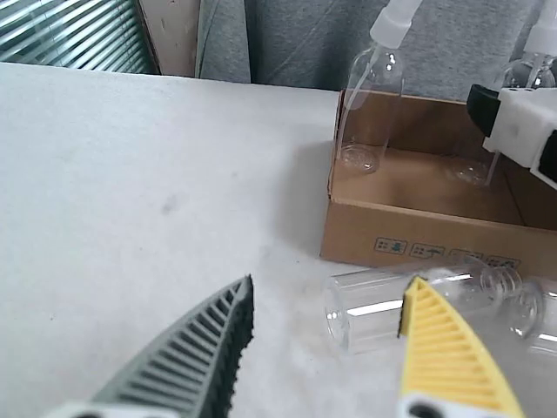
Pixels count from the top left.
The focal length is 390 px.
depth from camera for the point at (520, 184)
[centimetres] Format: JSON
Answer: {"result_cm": 35.1}
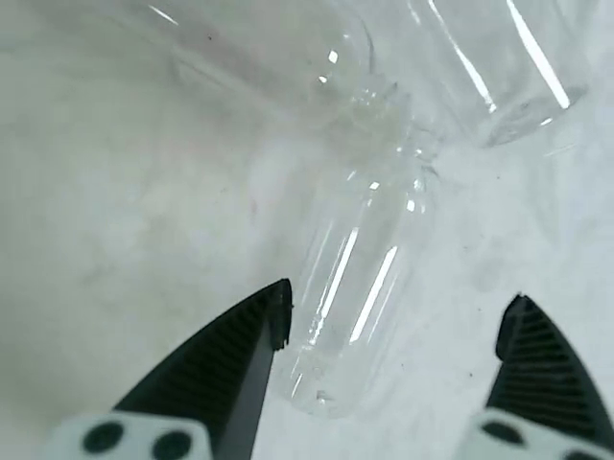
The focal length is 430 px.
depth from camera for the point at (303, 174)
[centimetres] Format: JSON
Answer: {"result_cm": 17.5}
